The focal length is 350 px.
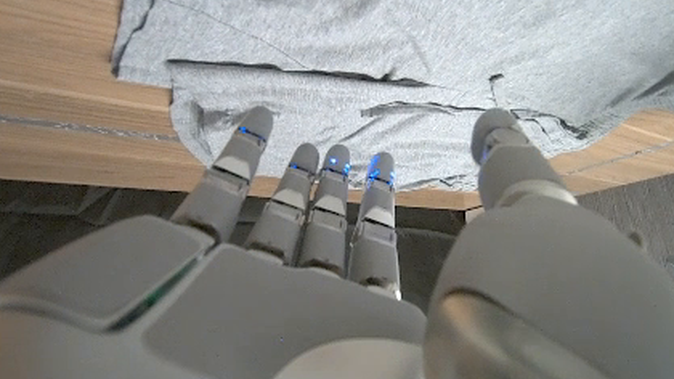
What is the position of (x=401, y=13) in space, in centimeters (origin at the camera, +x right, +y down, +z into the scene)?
(4.6, -11.3, 24.2)

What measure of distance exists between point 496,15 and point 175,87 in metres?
0.258

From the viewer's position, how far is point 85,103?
0.332 metres

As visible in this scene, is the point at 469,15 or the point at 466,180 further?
the point at 466,180

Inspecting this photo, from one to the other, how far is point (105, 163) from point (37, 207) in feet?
0.771

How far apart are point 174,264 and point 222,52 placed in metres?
0.235

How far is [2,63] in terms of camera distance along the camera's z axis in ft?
0.890

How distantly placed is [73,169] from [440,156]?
49.4cm

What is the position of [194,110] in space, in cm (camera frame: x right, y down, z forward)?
(-13.0, -6.8, 33.4)

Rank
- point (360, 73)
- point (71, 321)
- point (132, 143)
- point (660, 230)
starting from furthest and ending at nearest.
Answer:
point (660, 230) → point (132, 143) → point (360, 73) → point (71, 321)

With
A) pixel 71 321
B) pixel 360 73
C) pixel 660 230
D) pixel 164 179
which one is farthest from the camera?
pixel 660 230

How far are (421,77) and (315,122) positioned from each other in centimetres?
12.2

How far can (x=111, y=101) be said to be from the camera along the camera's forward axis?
13.11 inches

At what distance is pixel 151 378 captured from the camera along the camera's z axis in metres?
0.053

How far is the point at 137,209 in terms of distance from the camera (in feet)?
2.141

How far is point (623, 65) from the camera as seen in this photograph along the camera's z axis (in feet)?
1.030

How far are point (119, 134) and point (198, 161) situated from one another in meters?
0.108

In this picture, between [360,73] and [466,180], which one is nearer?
[360,73]

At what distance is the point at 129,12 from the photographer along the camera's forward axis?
22.4 centimetres

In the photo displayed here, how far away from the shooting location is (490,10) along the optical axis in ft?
0.787

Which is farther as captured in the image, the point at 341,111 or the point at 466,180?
the point at 466,180

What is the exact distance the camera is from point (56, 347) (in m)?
0.052

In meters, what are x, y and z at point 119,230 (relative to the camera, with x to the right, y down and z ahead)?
(-0.041, 0.007, 0.070)
